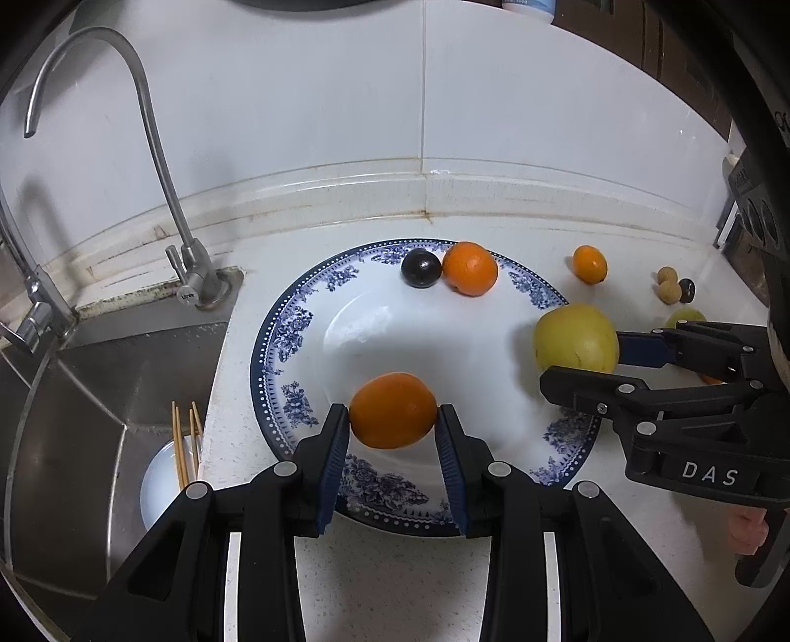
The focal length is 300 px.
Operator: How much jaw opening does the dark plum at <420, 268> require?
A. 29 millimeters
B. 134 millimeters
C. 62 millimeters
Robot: A
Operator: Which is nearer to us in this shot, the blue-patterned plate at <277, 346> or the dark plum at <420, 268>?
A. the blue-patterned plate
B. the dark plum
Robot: A
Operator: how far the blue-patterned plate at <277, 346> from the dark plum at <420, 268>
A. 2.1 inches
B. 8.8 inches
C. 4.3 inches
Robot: C
